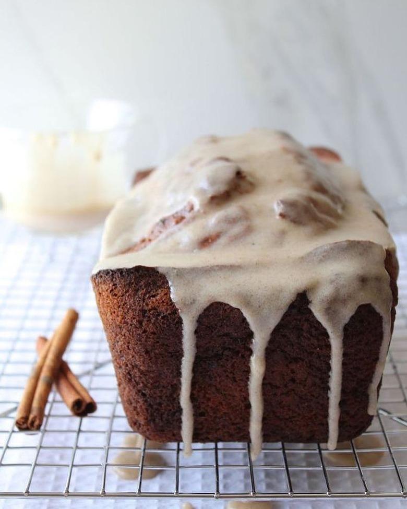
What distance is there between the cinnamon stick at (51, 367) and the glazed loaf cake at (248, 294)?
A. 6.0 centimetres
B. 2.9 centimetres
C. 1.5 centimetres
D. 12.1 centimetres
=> D. 12.1 centimetres
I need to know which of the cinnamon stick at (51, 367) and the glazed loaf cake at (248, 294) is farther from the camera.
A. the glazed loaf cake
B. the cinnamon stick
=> B. the cinnamon stick
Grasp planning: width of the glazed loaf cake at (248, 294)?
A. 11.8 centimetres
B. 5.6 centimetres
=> A. 11.8 centimetres
